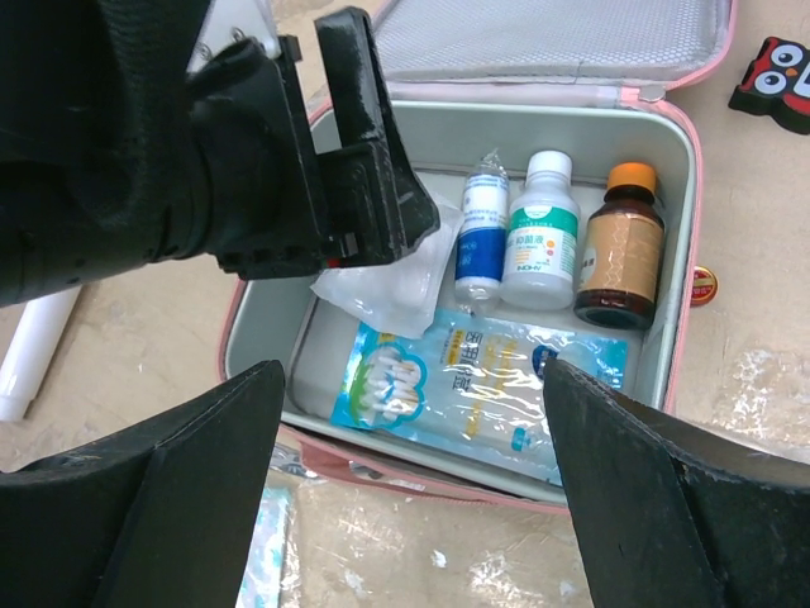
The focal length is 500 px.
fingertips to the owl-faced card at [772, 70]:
345mm
